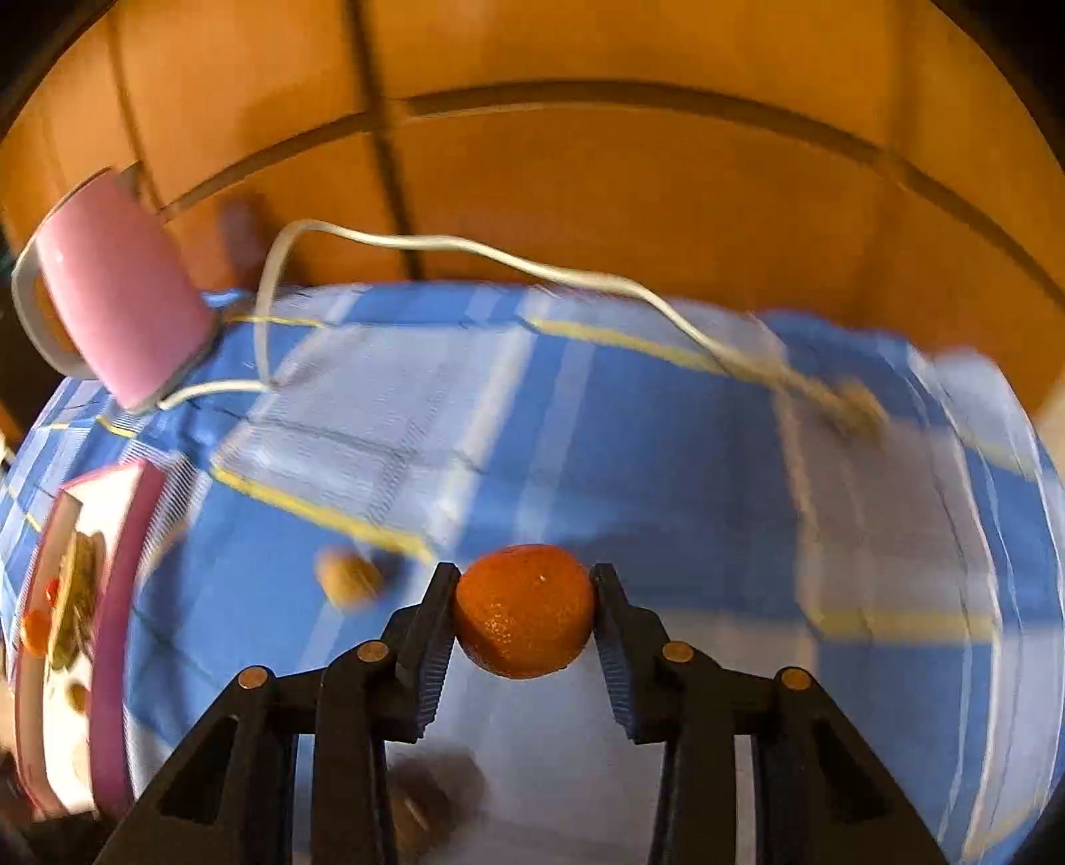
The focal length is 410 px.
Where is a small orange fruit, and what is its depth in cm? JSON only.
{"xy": [523, 602], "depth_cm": 9.5}
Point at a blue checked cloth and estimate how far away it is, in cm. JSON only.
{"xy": [445, 422], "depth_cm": 22.0}
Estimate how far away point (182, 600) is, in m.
0.161
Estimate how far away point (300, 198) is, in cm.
28.5
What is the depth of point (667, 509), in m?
0.178
